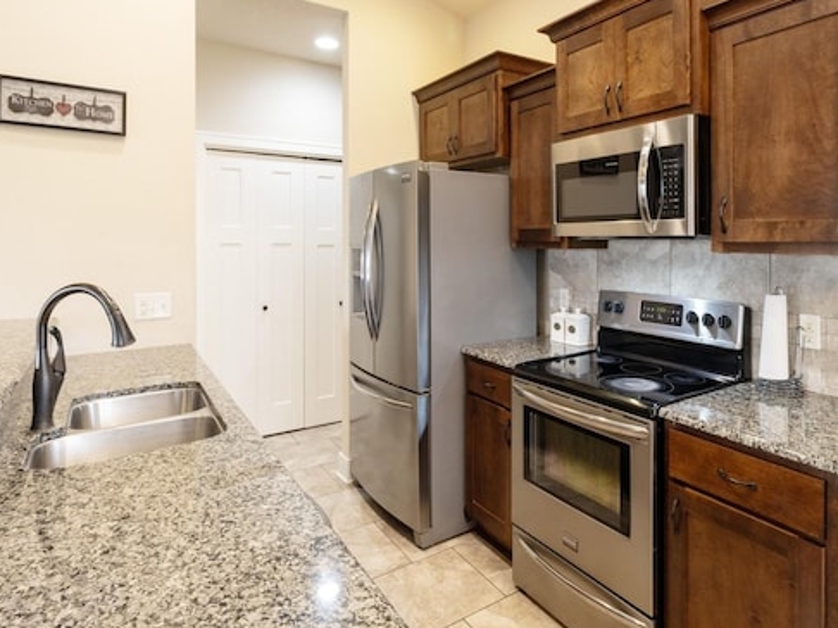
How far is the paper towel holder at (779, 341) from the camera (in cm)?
195.2
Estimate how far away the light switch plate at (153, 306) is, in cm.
264.3
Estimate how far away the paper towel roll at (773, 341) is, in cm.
192.0
